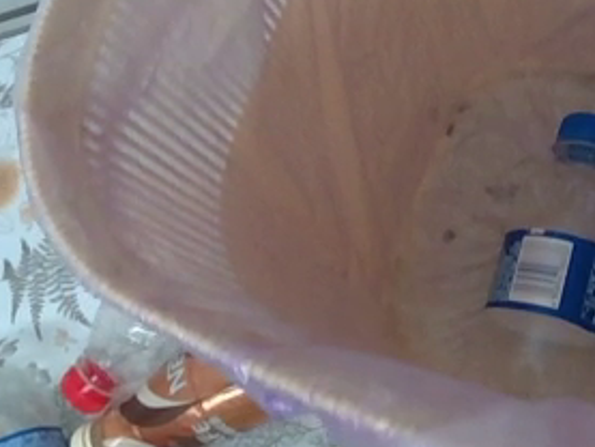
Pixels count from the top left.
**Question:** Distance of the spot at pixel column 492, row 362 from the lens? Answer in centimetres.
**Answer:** 41.8 centimetres

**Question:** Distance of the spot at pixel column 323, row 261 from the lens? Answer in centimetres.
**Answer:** 39.8 centimetres

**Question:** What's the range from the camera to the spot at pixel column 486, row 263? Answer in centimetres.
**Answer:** 47.2 centimetres

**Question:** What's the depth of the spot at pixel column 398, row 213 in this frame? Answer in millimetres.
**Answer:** 467 millimetres

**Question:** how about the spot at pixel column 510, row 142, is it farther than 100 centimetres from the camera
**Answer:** no

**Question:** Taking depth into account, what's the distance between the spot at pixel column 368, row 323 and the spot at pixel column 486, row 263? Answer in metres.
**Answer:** 0.084 metres

